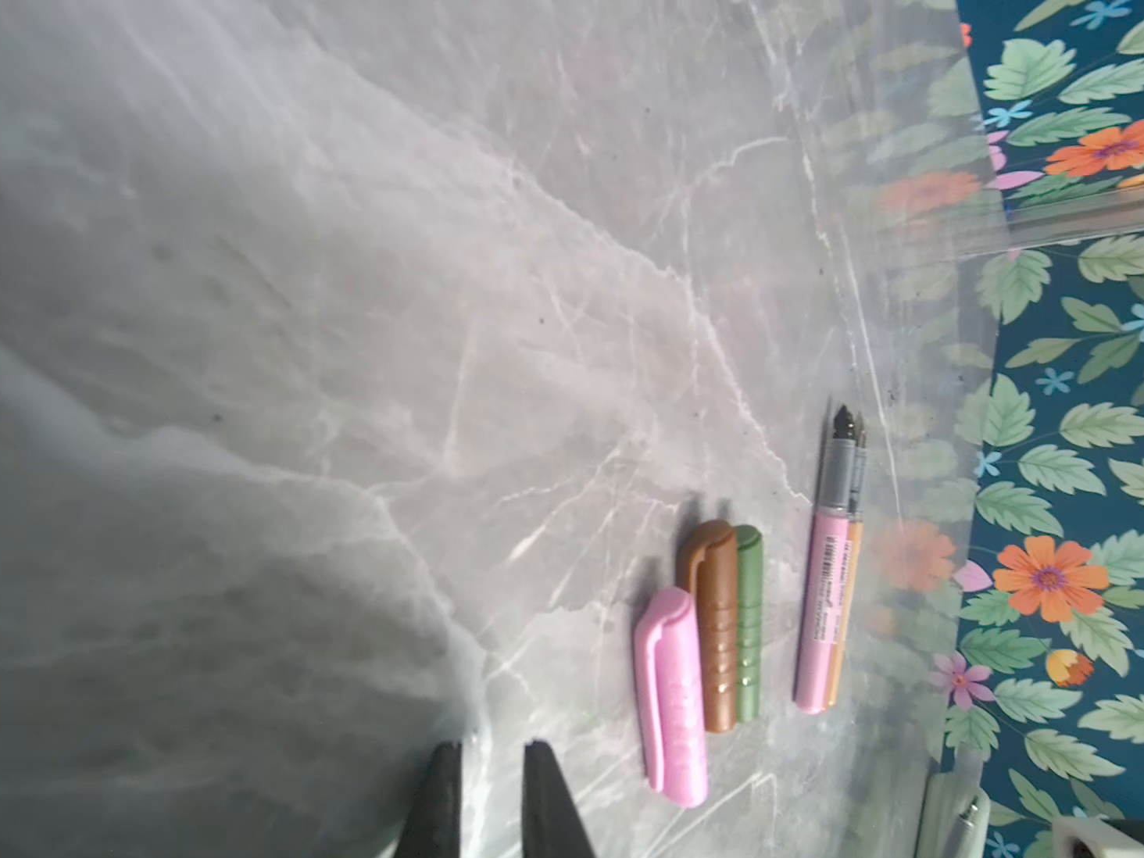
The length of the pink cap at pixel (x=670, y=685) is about 0.058m.
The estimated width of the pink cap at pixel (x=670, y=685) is 0.017m.
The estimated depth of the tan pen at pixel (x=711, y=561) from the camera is 0.144m.
